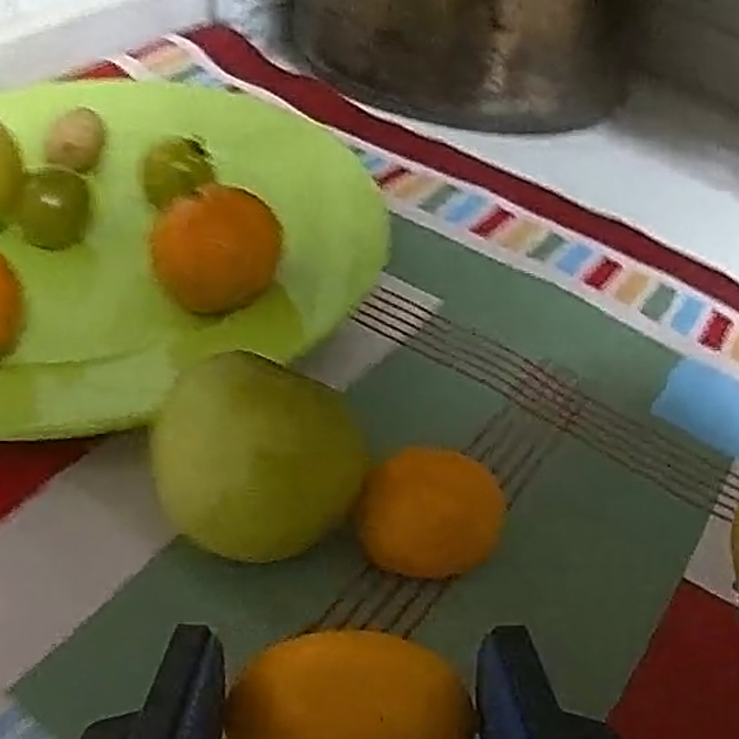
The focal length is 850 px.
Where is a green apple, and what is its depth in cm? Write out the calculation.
Location: (256, 451)
Edge pixels: (159, 415), (349, 510)
Apparent size = sqrt((349 - 159)**2 + (510 - 415)**2) = 212 px
Physical size ~ 4.7 cm
Distance = focal length * physical size / apparent size = 850 * 4.7 / 212 = 18.8 cm
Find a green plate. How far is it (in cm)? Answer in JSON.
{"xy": [102, 346], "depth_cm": 24.7}
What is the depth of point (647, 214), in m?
0.357
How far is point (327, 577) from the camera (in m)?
0.203
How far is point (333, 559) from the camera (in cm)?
20.7
